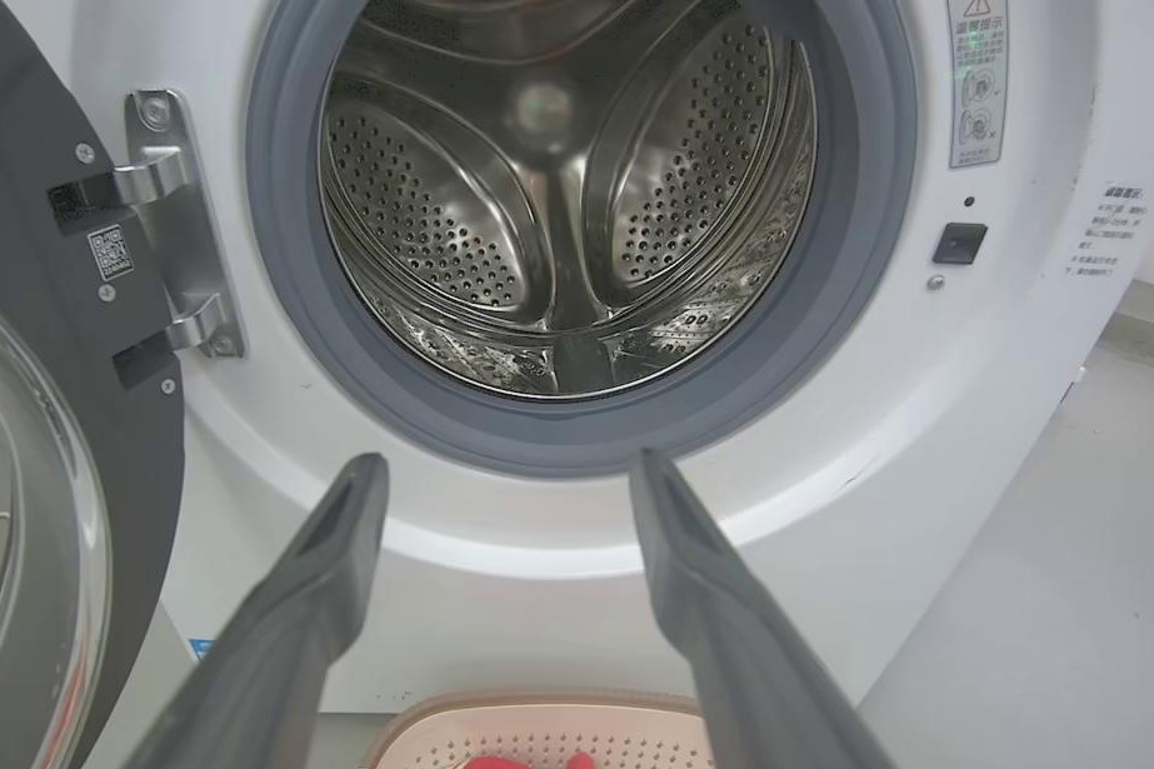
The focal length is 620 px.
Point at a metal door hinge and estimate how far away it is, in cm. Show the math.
Pixel: (155, 183)
Edge pixels: (137, 92), (201, 350)
Size in the image = sqrt((201 - 137)^2 + (350 - 92)^2) = 266 px
Physical size: about 12.8 cm
Distance from the camera = focal length * physical size / size in the image = 620 * 12.8 / 266 = 29.8 cm
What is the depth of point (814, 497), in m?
0.425
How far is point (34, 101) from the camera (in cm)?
22.8
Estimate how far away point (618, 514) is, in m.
0.457
